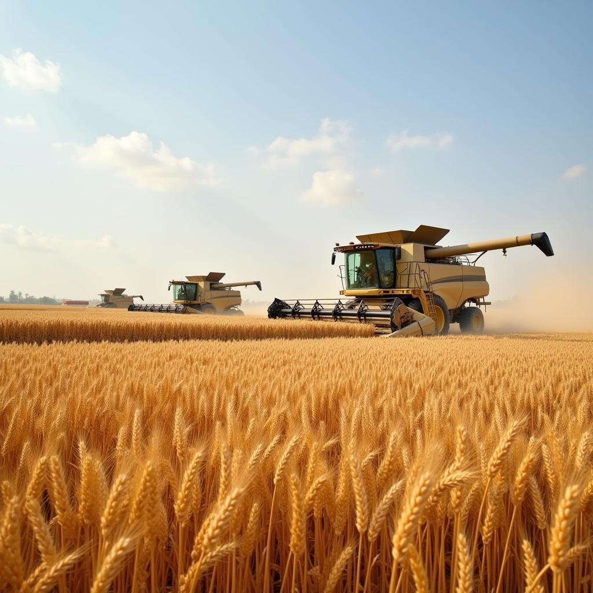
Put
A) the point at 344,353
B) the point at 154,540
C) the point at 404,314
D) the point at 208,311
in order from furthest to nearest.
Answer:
the point at 208,311 > the point at 404,314 > the point at 344,353 > the point at 154,540

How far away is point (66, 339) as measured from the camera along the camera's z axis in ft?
35.4

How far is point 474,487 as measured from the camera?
4.10ft

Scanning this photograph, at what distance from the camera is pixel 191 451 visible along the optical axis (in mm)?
1393

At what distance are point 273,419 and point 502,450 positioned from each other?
965 millimetres

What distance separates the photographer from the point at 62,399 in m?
2.13

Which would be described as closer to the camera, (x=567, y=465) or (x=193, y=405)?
(x=567, y=465)

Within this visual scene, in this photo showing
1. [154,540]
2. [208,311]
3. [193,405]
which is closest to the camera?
[154,540]

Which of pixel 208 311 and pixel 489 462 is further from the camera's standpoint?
pixel 208 311

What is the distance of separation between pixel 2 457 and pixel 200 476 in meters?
0.79

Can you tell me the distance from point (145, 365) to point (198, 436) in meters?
1.91

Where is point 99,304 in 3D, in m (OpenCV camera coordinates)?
(-23.37, 1.00, 48.34)

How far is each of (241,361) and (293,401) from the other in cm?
183

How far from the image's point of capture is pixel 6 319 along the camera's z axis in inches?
445

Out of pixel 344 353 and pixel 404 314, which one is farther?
pixel 404 314

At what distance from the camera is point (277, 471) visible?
1.14 metres

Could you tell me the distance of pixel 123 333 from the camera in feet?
37.3

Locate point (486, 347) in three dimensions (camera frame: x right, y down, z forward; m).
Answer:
(3.31, 0.89, 7.12)

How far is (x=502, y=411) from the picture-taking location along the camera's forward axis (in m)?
2.54

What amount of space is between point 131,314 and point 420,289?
487 inches

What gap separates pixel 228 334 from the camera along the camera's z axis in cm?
1159

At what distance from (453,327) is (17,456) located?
23.1m

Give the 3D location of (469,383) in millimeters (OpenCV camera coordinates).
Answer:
(1376, 694, 3246)
